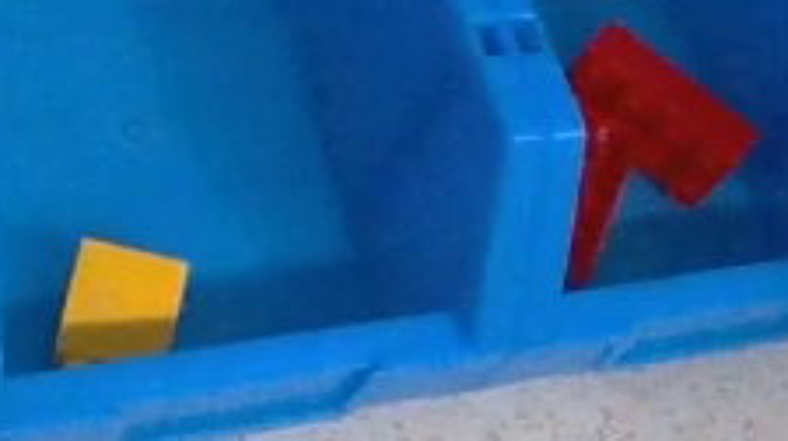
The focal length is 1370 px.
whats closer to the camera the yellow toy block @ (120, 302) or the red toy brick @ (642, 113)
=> yellow toy block
